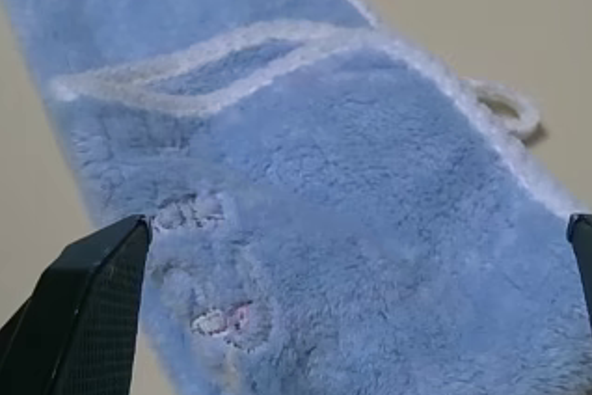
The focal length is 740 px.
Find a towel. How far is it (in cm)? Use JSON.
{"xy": [365, 315], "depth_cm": 22.5}
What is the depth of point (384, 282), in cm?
22.9
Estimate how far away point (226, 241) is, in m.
0.238
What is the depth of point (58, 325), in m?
0.092
